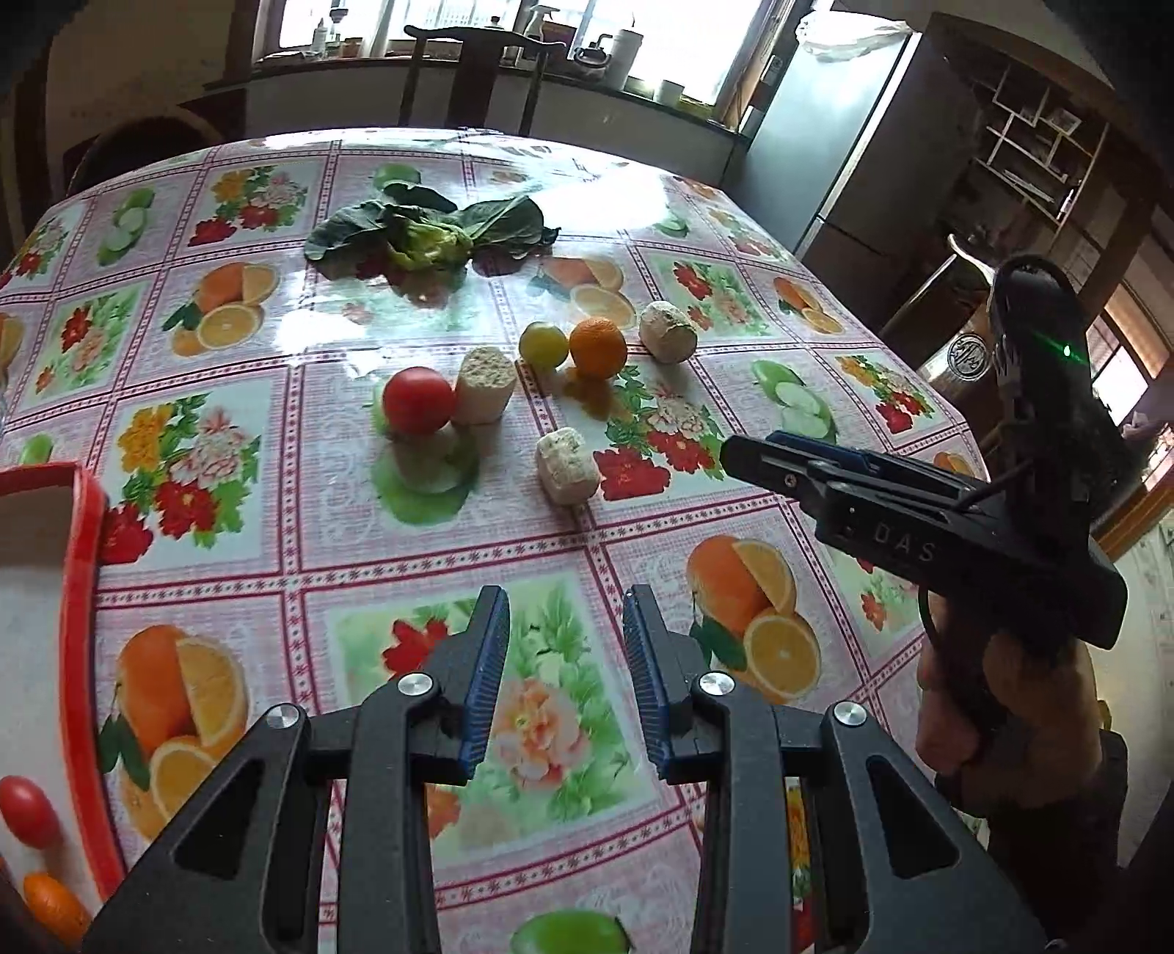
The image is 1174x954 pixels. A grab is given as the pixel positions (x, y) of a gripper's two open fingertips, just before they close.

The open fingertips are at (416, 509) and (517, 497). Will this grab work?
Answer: No

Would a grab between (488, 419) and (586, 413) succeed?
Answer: No

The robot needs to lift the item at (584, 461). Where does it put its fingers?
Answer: [[517, 485], [602, 470]]

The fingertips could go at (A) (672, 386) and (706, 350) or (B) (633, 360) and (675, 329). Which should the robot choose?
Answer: B

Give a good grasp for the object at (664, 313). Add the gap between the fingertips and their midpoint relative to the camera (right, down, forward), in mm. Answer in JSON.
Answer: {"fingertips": [[619, 319], [701, 373]], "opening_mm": 64, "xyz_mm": [62, -89, 281]}

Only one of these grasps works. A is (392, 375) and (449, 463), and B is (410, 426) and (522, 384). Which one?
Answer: A

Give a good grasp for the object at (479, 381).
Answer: [[443, 362], [501, 451]]

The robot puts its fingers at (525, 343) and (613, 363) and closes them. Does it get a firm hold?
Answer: No

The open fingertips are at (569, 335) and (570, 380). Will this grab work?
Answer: Yes

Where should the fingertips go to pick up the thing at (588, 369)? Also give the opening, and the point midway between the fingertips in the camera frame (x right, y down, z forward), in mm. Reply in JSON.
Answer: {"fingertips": [[497, 338], [639, 369]], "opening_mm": 85, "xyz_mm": [3, -73, 250]}

